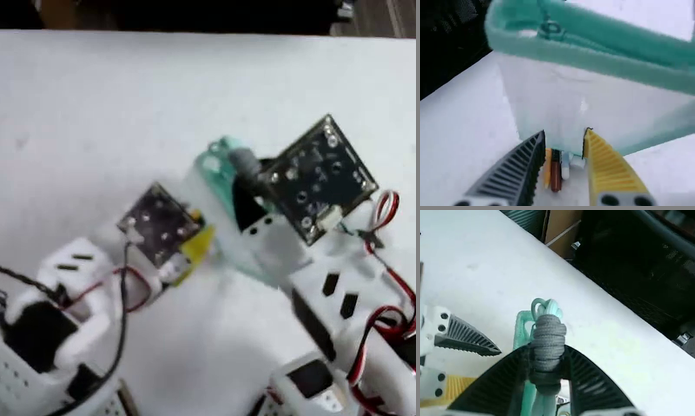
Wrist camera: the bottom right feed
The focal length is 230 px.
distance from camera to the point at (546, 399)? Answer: 124 millimetres from the camera.
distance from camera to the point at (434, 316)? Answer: 178 millimetres from the camera.
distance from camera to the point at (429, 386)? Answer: 159 millimetres from the camera.
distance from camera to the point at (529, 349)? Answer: 127 millimetres from the camera.
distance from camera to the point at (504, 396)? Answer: 90 millimetres from the camera.
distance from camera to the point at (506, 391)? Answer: 92 millimetres from the camera.
